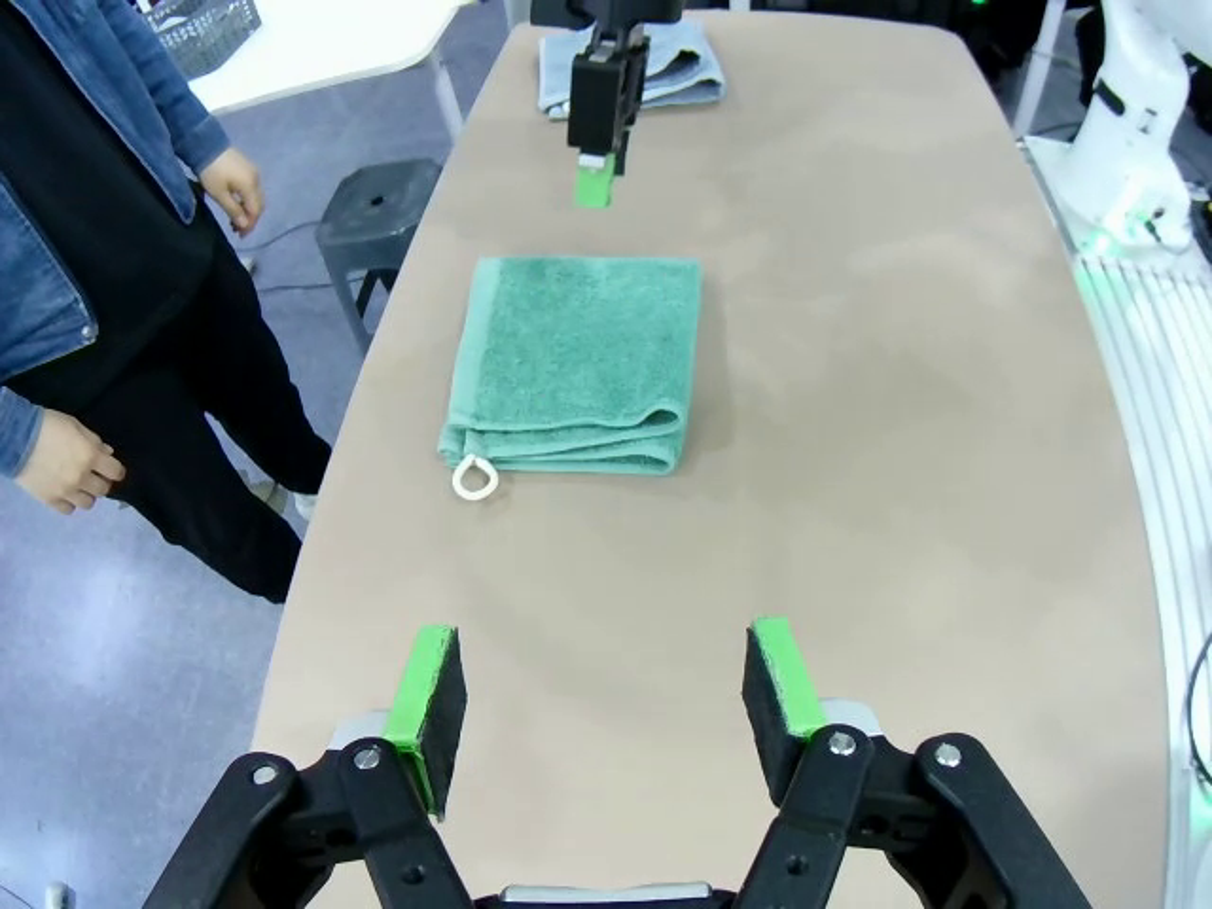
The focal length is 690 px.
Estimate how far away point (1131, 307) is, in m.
0.627
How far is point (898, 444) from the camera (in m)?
0.435
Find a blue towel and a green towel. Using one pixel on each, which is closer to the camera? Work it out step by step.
Blue towel: at (694, 76), depth ≈ 62.3 cm
Green towel: at (576, 366), depth ≈ 49.4 cm
Depths: 49.4 < 62.3
Closer to the camera: green towel
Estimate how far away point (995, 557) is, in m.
0.388
